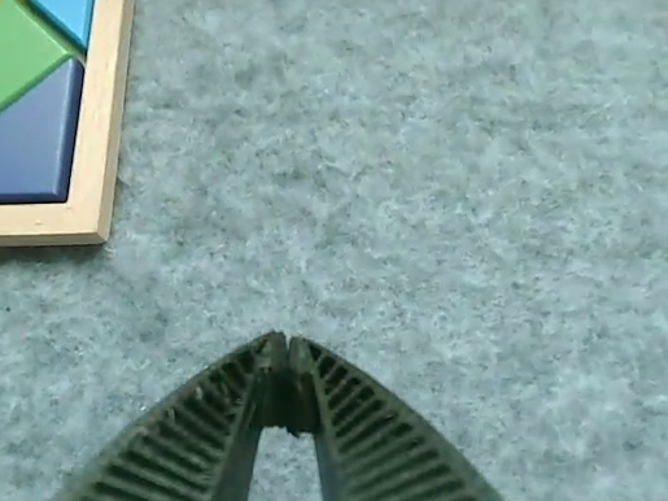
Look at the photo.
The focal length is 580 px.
**How far away does pixel (171, 12) sit from the point where this was shot?**
19.4 cm.

**From this vantage point, how far off is pixel (603, 283)?**
16.4 cm.

**Report the depth value at pixel (126, 151).**
17.6 cm.

